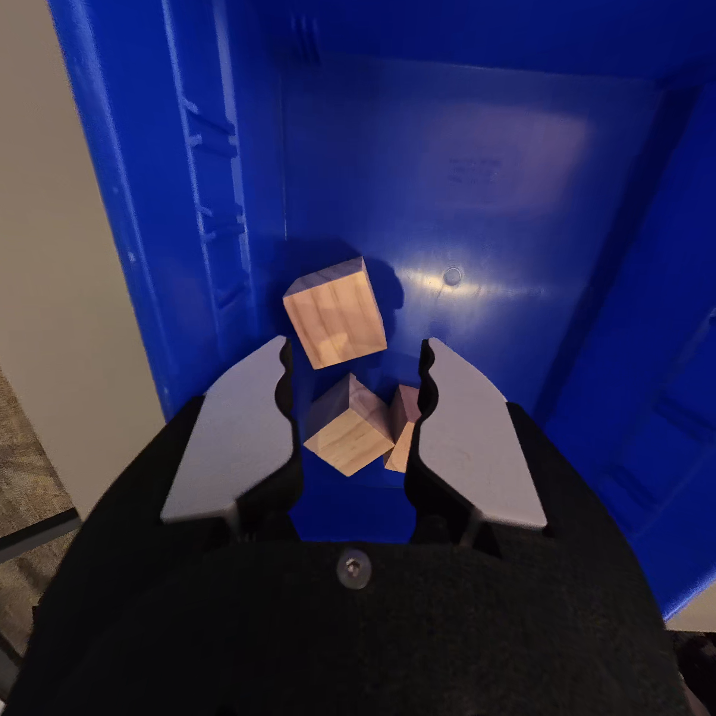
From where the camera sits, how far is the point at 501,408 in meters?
0.09

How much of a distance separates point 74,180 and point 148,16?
0.422 feet

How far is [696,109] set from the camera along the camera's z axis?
0.433 feet

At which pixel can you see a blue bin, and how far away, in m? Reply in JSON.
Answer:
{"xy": [503, 174], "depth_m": 0.145}

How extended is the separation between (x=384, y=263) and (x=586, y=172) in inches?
4.14

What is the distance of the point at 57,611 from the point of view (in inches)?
1.85

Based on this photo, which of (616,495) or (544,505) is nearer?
(544,505)

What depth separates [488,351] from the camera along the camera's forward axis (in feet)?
0.62

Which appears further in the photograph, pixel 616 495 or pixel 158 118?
pixel 616 495

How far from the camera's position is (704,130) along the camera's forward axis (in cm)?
12.9

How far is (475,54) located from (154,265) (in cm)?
14.5

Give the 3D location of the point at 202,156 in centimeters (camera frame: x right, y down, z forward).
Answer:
(-4.3, -5.6, 8.3)

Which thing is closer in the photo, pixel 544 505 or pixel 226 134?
pixel 544 505

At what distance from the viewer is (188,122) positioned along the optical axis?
75mm

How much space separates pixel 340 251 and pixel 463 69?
91 millimetres

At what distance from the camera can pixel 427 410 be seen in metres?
0.10

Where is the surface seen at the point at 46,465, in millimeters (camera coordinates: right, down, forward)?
(-1286, 443, 1238)

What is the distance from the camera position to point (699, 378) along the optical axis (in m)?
0.13
